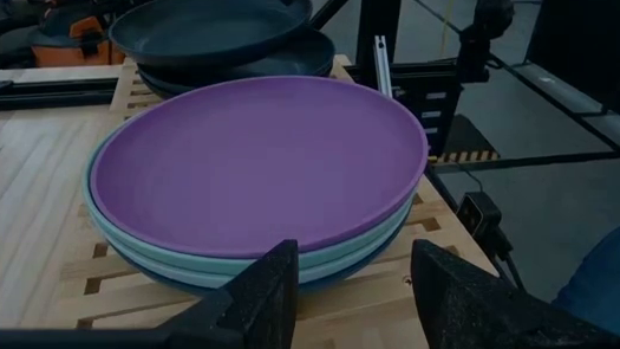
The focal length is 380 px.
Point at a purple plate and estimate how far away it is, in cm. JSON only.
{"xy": [269, 160], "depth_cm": 27.7}
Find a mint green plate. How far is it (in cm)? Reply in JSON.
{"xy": [209, 265], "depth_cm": 16.8}
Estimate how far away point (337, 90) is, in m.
0.305
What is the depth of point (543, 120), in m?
2.319
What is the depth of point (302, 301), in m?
0.219
